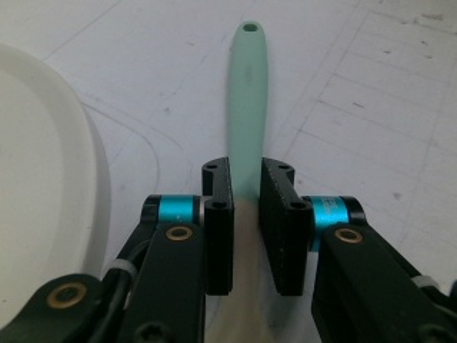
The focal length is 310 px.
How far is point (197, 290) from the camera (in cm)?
5.3
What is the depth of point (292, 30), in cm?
16.6
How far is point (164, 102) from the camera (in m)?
0.14
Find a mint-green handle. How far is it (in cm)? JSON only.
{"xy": [247, 69], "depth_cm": 13.7}
